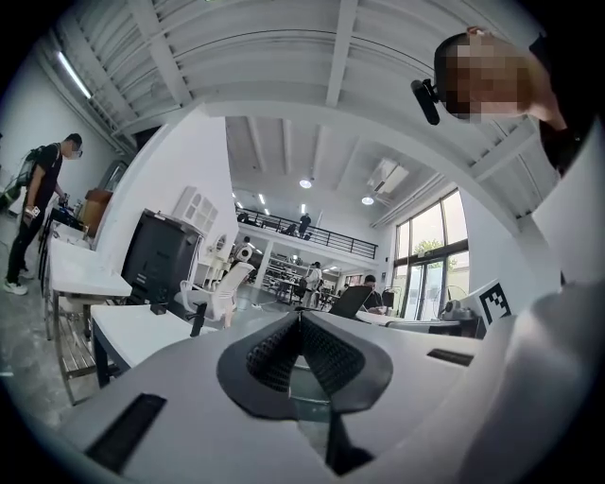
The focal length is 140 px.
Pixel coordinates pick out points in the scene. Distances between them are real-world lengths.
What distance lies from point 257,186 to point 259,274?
179.37 inches

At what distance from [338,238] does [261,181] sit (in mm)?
4999

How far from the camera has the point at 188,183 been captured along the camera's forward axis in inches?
84.75

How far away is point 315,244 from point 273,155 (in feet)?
15.63

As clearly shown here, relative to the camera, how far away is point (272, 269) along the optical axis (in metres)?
6.28

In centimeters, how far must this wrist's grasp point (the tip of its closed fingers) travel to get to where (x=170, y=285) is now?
147.7

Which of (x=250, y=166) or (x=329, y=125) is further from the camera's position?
(x=250, y=166)

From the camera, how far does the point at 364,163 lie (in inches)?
202.80

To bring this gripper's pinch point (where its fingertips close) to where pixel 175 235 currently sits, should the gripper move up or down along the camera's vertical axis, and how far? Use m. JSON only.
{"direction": "up", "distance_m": 0.113}

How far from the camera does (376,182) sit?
4.68m

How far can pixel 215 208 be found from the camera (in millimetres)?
2956

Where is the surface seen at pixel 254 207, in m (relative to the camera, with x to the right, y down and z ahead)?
(-2.618, -2.000, 7.787)

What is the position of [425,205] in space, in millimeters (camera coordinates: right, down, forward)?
(4745, -1405, 4306)

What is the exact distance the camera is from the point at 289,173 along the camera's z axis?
7.11 m

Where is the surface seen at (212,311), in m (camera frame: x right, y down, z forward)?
(-0.687, 0.537, 0.941)

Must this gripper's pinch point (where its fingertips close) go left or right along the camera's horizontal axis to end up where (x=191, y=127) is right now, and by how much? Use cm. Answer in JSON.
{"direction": "left", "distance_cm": 185.2}

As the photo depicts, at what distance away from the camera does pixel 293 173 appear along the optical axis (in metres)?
7.12

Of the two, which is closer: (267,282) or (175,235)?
(175,235)

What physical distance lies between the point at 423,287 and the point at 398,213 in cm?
326.1

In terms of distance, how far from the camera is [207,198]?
2604 millimetres

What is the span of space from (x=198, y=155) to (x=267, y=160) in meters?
5.10

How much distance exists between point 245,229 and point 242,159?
12.202 ft

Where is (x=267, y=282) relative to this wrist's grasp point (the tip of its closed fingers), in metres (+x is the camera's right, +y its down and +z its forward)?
(-1.532, 1.745, 6.122)

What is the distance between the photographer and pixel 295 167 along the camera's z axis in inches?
263.98

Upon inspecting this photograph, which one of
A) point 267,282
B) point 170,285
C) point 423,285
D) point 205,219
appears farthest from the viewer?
point 267,282

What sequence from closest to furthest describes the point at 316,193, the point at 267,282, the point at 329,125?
the point at 329,125, the point at 267,282, the point at 316,193
